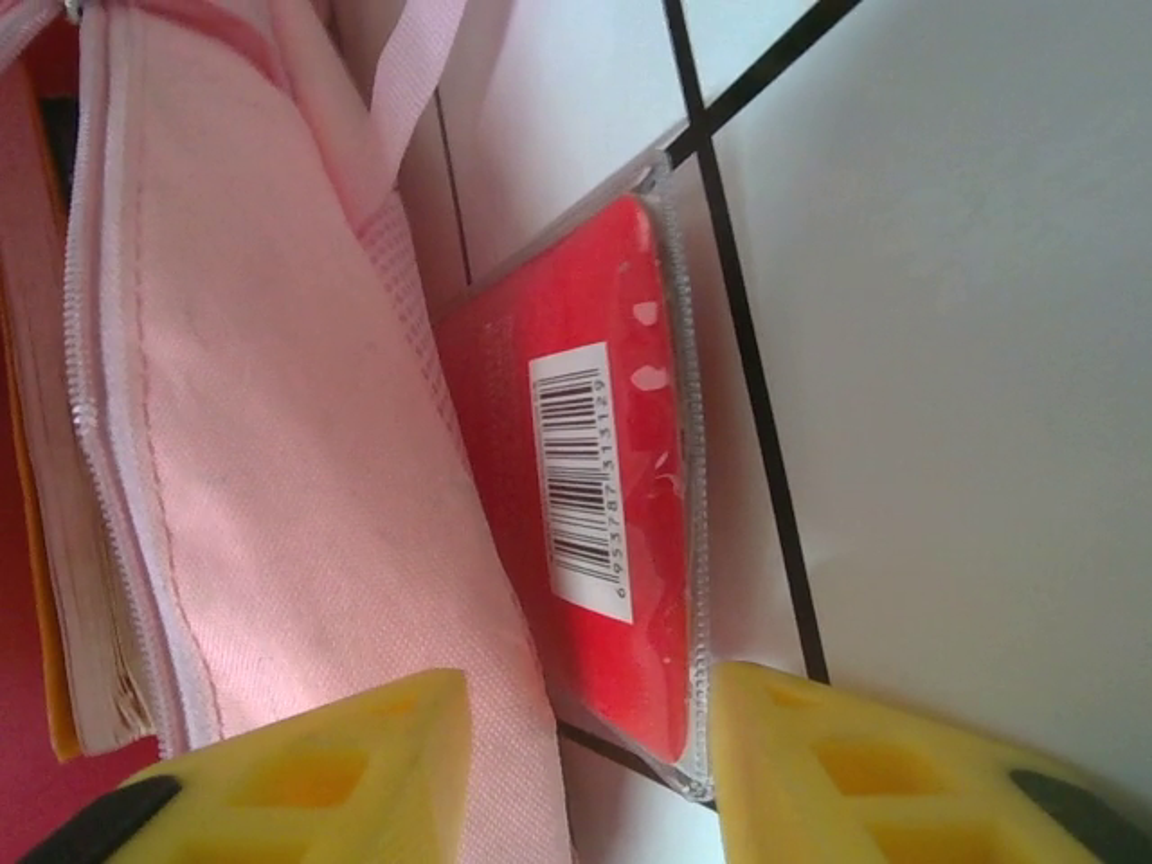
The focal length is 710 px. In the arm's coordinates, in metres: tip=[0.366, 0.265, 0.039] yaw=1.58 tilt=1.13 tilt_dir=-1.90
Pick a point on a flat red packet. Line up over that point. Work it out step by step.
Flat red packet: at (603, 522)
Spot straight below the gripper: (679, 677)
Error right in the picture ≈ -0.015 m
Error up in the picture ≈ 0.019 m
Picture right, in the arm's axes = (cos(yaw), sin(yaw)) = (cos(1.58), sin(1.58)) = (-0.009, 1.000)
Picture up, in the arm's axes = (-sin(yaw), cos(yaw)) = (-1.000, -0.009)
Move = error right * picture right + error up * picture up = -0.015 * (-0.009, 1.000) + 0.019 * (-1.000, -0.009) = (-0.019, -0.015) m
New position = tip + move = (0.366, 0.265) + (-0.019, -0.015) = (0.347, 0.250) m
Distance to move = sqrt((-0.019)^2 + (-0.015)^2) = 0.024 m
Lined up before moving (within 0.02 m)? 0.024 >= 0.02, so no
